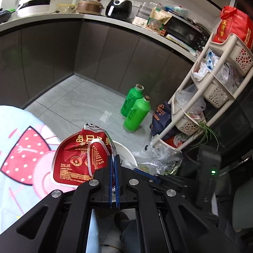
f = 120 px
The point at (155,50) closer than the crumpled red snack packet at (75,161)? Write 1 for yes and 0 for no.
0

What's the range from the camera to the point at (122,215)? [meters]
about 0.587 m

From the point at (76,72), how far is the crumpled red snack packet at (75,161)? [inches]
about 57.6 in

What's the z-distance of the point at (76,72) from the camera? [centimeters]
about 128.1 cm

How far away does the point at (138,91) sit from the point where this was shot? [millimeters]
about 932 mm

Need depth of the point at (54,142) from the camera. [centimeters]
about 21.2 cm

